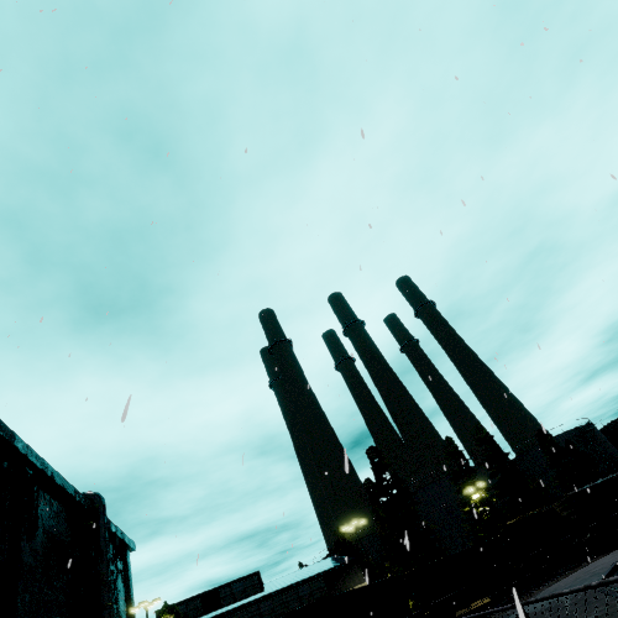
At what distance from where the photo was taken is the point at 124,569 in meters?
33.4

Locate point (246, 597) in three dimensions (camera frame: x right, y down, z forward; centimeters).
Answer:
(-651, 2962, 3806)

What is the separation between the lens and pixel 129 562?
112 feet

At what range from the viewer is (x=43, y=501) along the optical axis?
72.9ft

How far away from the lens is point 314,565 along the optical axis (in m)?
46.2

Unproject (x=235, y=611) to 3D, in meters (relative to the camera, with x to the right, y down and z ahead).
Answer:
(-7.03, 28.53, 34.85)

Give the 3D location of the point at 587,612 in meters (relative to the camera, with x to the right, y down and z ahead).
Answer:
(10.06, 11.13, 14.50)

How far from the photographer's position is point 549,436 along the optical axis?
56.8 meters

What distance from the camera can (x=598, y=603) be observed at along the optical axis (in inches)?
597

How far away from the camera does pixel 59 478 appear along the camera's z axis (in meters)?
23.0

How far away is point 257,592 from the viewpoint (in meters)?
38.5

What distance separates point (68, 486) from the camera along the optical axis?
24.0 metres
